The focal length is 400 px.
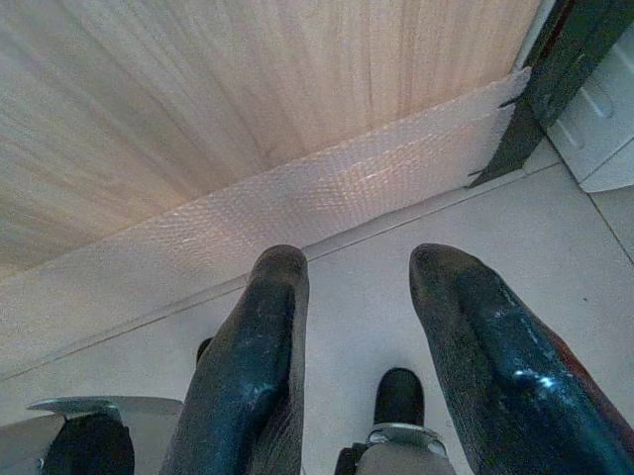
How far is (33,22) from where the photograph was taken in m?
0.214

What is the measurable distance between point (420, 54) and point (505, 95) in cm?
15.5

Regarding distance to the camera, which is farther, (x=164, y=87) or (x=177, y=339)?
(x=177, y=339)

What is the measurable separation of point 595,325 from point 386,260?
1.125 ft

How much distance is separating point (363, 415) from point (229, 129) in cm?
51.1

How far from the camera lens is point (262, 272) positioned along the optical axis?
0.269 feet

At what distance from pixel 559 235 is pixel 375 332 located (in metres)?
0.349

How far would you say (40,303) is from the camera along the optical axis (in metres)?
0.530

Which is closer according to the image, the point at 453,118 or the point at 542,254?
the point at 453,118

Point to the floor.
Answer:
(397,258)

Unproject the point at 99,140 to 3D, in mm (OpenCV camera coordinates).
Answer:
(-170, -70, 308)

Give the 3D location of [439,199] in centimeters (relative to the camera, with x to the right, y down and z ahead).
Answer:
(21.6, -5.2, 69.0)

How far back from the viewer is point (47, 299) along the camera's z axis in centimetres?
52.5

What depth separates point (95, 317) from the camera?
627mm

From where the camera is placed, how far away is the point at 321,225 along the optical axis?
0.595 m

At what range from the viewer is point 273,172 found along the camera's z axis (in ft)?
1.418

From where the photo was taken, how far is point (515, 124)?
50.9 cm

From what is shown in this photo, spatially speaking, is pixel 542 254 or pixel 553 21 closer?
pixel 553 21
